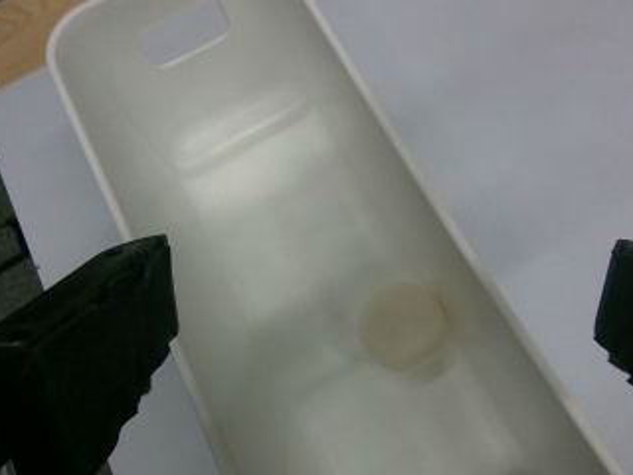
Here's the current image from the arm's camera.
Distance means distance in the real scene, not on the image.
[request] dist the spot at (234, 270) to the spot at (42, 194)?
[reply] My estimate is 13.4 cm.
[request] Depth to the pale round disc @ (404, 325), please.
[reply] I'd say 20.0 cm.
[request] Tell me the distance from the camera to the spot at (483, 262).
[reply] That's 21.7 cm.
